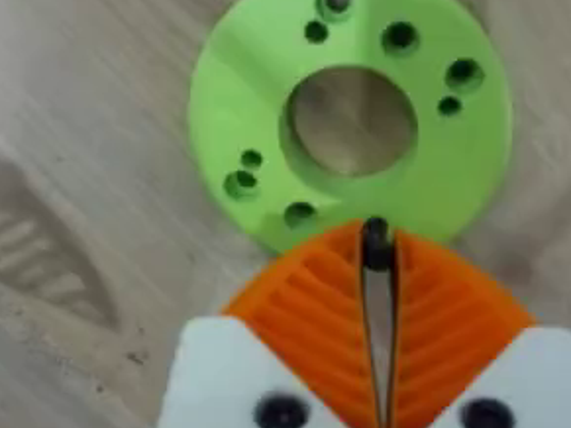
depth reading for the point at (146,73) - 22cm
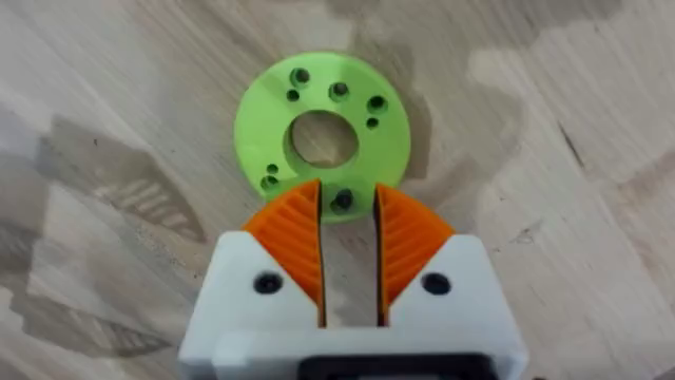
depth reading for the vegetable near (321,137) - 21cm
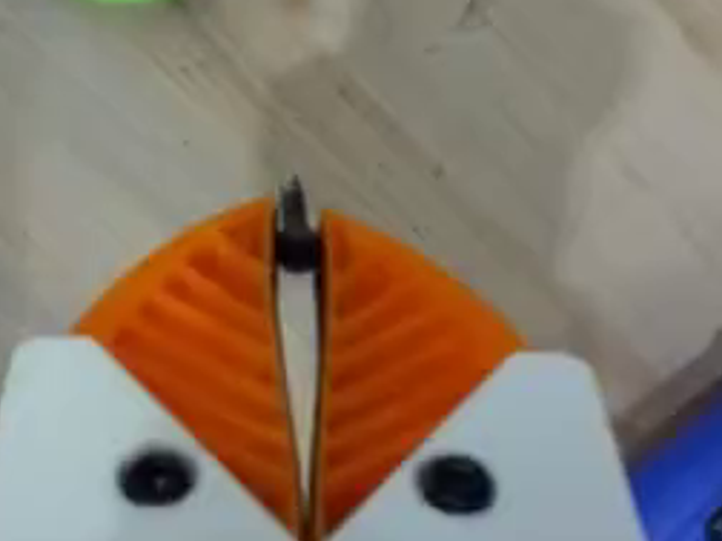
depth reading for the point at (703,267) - 40cm
